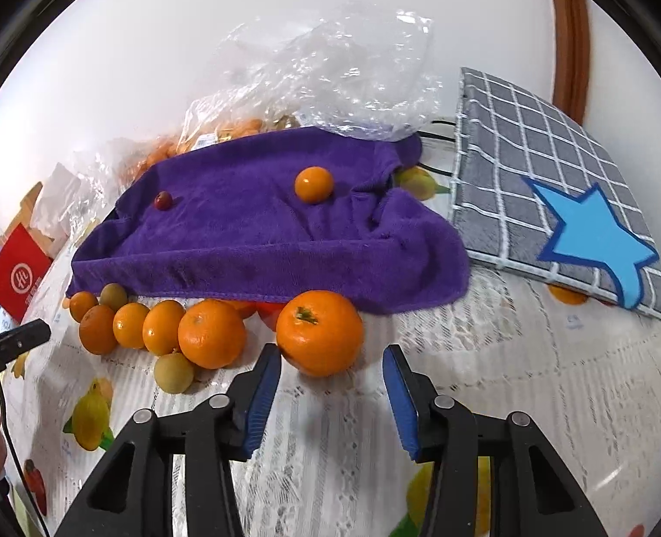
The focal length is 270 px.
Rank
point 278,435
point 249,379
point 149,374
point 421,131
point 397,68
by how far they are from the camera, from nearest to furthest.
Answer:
point 249,379 < point 278,435 < point 149,374 < point 397,68 < point 421,131

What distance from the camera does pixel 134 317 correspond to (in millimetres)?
142

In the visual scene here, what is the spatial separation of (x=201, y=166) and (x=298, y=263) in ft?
0.87

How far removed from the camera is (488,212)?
6.51 inches

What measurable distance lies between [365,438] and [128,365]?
17.0cm

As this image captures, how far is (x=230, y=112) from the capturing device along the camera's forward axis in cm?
36.2

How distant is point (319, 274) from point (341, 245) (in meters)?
0.02

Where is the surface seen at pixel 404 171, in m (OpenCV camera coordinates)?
(0.076, -0.101, 0.255)

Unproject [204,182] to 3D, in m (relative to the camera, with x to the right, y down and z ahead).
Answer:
(-0.159, -0.111, 0.299)

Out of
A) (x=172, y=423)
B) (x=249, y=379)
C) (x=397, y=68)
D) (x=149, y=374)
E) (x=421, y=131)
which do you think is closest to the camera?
(x=172, y=423)

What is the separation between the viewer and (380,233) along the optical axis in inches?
5.52

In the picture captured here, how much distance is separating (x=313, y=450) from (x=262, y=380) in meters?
0.05

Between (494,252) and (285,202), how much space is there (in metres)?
0.17

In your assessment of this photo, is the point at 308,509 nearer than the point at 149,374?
Yes

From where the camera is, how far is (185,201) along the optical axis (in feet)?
0.90

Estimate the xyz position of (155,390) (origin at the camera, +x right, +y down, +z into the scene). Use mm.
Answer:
(-114, 77, 131)

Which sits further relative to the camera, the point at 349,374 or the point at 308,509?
the point at 349,374

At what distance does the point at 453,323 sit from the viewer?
0.14 metres

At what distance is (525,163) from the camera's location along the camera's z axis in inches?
7.83

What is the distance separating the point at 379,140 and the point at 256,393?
234 mm

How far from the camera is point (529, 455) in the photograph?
1.71 inches

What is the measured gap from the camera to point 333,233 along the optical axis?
7.50 inches
